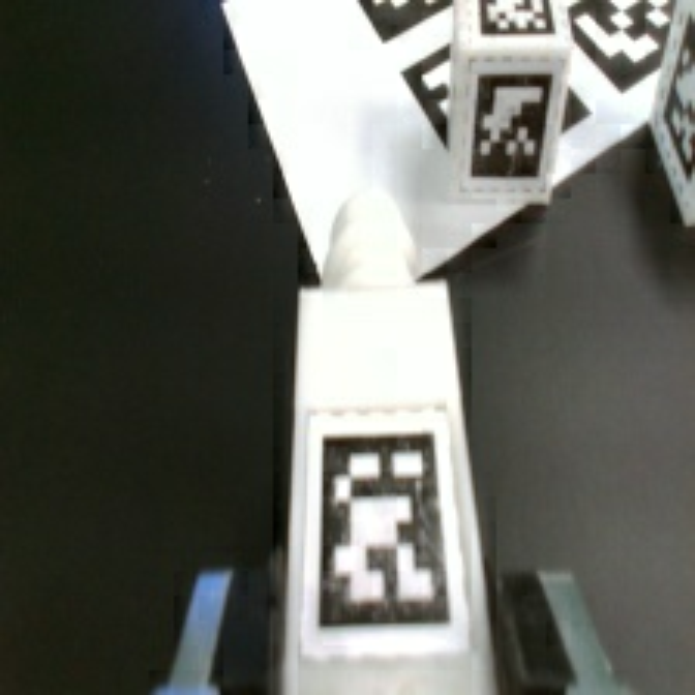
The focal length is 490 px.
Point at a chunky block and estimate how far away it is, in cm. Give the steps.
Location: (510, 60)
Endpoints: (455, 98), (563, 101)
Size in pixels = √((563 − 455)² + (101 − 98)²) = 108 px
Physical size ≈ 3.0 cm
Depth = focal length × physical size / size in pixels = 490 × 3.0 / 108 = 13.6 cm
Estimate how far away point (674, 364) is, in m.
0.12
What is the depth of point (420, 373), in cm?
8.4
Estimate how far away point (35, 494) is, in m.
0.12
